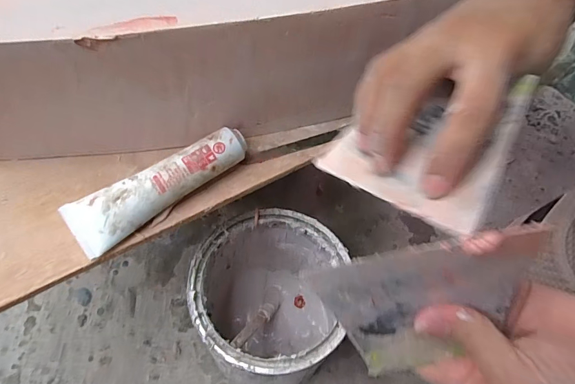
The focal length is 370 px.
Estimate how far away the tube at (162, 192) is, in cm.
32.3
